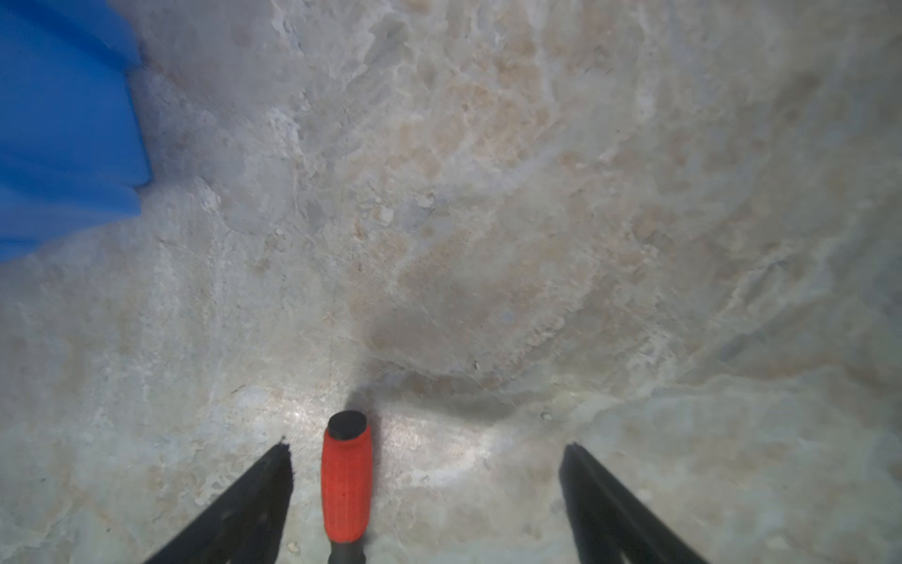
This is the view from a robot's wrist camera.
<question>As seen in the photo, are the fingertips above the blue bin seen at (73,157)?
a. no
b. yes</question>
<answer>a</answer>
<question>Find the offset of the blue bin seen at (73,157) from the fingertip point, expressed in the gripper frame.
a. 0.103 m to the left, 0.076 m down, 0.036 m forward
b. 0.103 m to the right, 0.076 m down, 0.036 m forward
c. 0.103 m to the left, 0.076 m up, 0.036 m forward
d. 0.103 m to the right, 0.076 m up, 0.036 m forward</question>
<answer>c</answer>
